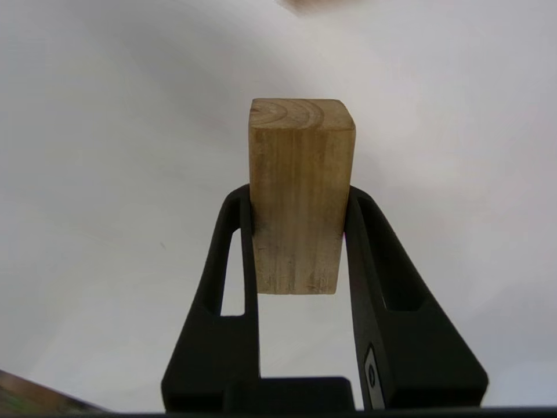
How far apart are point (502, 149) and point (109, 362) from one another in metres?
0.312

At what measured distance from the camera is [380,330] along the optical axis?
7.3cm

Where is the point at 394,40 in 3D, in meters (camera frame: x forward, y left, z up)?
(0.195, -0.060, 0.087)

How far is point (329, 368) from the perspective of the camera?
1.006 feet

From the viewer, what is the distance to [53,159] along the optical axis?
0.208 meters

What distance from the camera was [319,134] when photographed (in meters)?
0.101

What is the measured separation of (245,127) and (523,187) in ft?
0.599

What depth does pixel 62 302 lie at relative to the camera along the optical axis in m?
0.253

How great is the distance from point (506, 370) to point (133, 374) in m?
0.316

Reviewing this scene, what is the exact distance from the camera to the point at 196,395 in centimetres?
6.3

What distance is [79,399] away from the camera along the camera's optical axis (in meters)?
0.299

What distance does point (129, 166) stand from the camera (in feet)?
0.701

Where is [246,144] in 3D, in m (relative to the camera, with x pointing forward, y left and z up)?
(0.214, 0.018, 0.037)

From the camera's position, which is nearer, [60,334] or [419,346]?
[419,346]

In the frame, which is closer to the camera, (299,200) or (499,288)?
(299,200)

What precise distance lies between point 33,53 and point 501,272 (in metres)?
0.322

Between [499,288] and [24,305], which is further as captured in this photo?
[499,288]

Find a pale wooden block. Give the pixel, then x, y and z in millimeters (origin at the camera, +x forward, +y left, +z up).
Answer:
(300,198), at (111, -6, 3)
